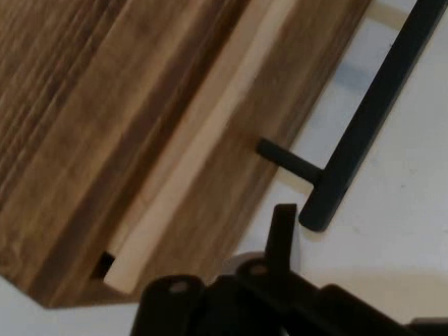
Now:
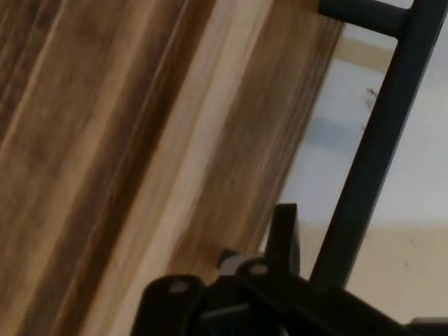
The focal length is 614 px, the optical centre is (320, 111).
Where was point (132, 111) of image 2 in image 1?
[217, 4]
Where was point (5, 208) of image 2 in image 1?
[114, 63]
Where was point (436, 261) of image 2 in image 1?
[427, 185]
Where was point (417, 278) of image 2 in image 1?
[410, 197]
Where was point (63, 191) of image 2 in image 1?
[159, 56]
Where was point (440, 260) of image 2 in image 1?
[430, 184]
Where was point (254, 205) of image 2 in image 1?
[288, 113]
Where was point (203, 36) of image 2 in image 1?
out of view
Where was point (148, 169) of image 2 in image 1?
[220, 52]
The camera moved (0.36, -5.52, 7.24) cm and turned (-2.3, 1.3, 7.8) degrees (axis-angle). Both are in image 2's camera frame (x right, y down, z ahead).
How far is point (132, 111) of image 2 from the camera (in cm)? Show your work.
Match in image 1: (217, 4)
Lens distortion: small
Without the rotation = (217, 4) rotated by (2.3, -1.3, -7.8) degrees = (186, -6)
Disparity in y = -6 - 111 = -117 px
Pixels from centre = -6 - 111 = -117 px
Depth = (focal length · move down - pixels from centre · move ahead) / disparity = (614 · (-5.52) - (-117) · 7.24) / (-117) = (-3389.28 - (-847.08)) / (-117) = -2542.2 / (-117) = 21.7 cm
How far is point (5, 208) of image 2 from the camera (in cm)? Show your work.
Match in image 1: (114, 63)
Lens distortion: small
Without the rotation = (114, 63) rotated by (2.3, -1.3, -7.8) degrees = (91, 67)
Disparity in y = 67 - 208 = -141 px
Pixels from centre = 67 - 111 = -44 px
Depth = (focal length · move down - pixels from centre · move ahead) / disparity = (614 · (-5.52) - (-44) · 7.24) / (-141) = (-3389.28 - (-318.56)) / (-141) = -3070.72 / (-141) = 21.8 cm
